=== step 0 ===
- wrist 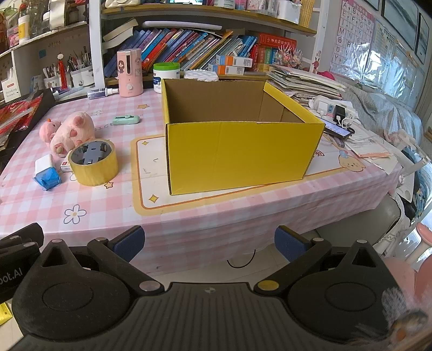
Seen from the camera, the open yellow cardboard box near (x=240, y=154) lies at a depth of 278mm.
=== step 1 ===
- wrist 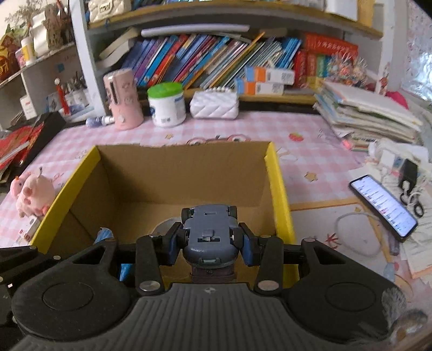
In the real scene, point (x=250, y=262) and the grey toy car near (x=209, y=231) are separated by 32mm, point to point.
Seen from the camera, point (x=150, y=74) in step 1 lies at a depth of 576mm.
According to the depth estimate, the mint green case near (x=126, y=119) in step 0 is 455mm from the camera.
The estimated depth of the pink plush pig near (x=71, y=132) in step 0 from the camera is 329mm.
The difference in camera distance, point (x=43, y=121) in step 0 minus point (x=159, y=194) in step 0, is 182mm.
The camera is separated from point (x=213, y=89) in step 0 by 415mm.
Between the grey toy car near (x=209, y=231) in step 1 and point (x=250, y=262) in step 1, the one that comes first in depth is point (x=250, y=262) in step 1.
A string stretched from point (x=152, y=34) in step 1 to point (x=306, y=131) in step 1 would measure 516mm.
